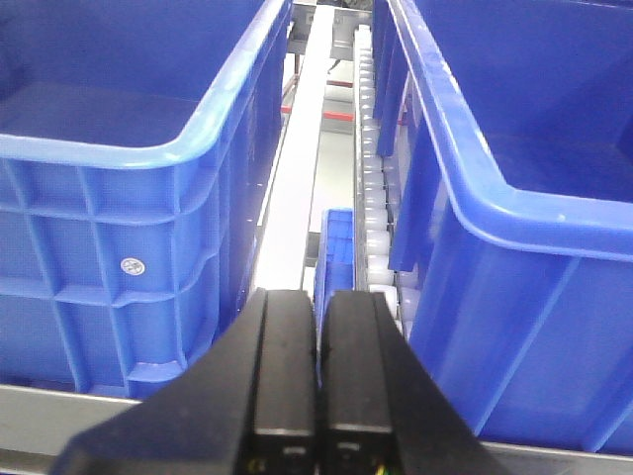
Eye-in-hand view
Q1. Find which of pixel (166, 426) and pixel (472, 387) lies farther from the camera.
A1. Pixel (472, 387) is the farther one.

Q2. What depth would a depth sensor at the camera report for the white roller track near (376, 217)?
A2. Roughly 489 mm from the viewpoint.

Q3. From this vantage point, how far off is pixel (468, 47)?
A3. 591 mm, roughly.

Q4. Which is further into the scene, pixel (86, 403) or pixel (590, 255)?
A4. pixel (86, 403)

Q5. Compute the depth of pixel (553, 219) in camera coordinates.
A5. Approximately 176 mm.

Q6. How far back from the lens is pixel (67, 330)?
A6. 247 mm, roughly.

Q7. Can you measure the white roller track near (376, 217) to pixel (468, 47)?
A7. They're about 260 mm apart.

